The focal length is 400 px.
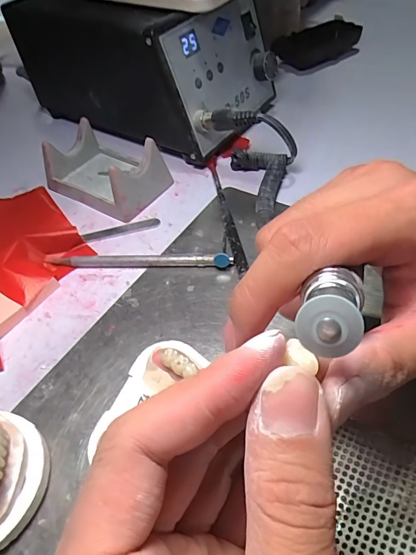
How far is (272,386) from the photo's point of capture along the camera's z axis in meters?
0.09

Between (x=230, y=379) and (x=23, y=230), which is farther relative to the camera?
(x=23, y=230)

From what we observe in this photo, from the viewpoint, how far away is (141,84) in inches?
13.68

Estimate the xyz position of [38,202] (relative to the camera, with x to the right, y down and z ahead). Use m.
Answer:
(-0.153, -0.067, 0.364)

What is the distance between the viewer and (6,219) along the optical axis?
0.35m

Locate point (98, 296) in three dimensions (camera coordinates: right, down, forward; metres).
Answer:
(-0.078, 0.013, 0.284)

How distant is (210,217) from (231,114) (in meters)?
0.08

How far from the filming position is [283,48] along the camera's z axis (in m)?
0.50

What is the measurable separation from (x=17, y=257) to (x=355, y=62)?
0.50 metres

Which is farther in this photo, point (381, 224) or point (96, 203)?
point (96, 203)

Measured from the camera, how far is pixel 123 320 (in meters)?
0.27

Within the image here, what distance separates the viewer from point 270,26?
570 mm

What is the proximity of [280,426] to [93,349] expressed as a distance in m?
0.18

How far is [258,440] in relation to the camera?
92mm

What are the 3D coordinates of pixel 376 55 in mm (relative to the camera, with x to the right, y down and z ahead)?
(245, -322, 576)

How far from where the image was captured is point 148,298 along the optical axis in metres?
0.28

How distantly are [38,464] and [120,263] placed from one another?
0.472 ft

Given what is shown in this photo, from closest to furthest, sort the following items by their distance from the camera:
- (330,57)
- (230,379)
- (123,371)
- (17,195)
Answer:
(230,379) < (123,371) < (17,195) < (330,57)

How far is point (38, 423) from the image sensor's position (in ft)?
0.73

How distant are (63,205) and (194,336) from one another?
190 millimetres

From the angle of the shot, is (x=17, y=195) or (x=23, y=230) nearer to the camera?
(x=23, y=230)

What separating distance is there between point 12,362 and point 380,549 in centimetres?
22.5

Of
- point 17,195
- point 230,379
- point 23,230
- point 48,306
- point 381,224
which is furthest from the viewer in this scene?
point 17,195
